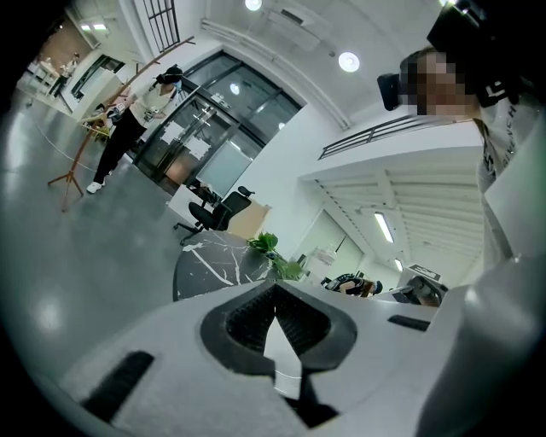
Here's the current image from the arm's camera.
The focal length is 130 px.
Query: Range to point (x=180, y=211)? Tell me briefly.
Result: The range from the camera to point (x=180, y=211) is 219 cm.
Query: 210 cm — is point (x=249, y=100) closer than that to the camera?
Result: no
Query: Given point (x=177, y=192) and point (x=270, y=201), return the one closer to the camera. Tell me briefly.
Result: Between point (x=177, y=192) and point (x=270, y=201), the lens is nearest to point (x=177, y=192).
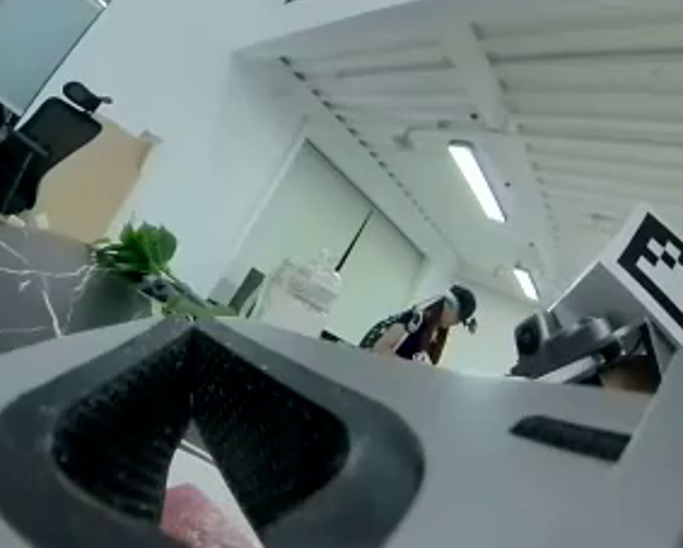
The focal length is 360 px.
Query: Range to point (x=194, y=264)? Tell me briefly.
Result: The range from the camera to point (x=194, y=264) is 342 cm.
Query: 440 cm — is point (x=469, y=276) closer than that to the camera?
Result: no
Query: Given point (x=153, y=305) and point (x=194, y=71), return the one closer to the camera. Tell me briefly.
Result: Between point (x=153, y=305) and point (x=194, y=71), the lens is nearest to point (x=153, y=305).
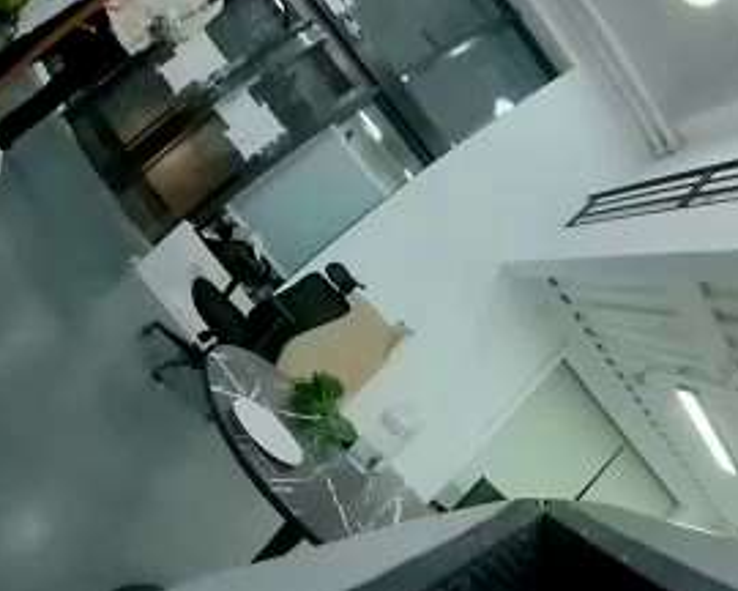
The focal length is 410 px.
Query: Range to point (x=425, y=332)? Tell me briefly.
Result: The range from the camera to point (x=425, y=332) is 388 cm.
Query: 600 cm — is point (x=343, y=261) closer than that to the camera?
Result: yes
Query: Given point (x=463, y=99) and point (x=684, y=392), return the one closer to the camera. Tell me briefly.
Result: Between point (x=463, y=99) and point (x=684, y=392), the lens is nearest to point (x=684, y=392).
